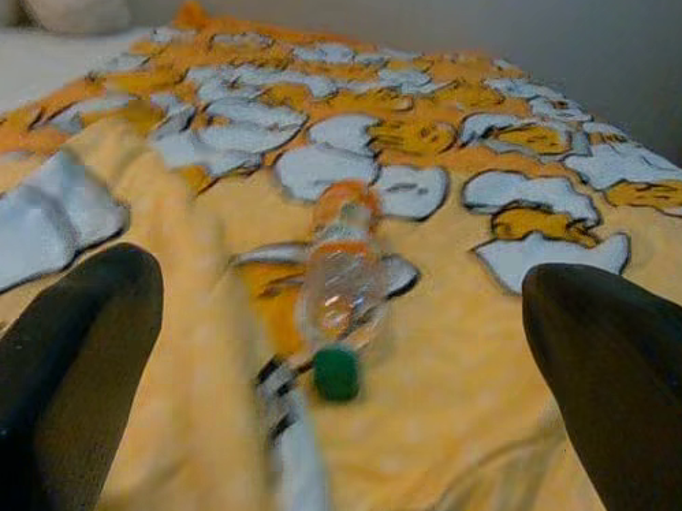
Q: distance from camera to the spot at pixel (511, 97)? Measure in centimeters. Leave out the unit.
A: 93.5
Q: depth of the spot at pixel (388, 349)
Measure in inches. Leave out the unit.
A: 14.4
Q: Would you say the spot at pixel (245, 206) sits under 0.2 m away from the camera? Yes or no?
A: No.
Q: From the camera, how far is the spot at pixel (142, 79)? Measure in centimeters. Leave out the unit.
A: 81.7
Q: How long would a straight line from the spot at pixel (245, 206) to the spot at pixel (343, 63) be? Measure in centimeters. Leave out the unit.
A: 67.6
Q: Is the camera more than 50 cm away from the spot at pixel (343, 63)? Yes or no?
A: Yes.
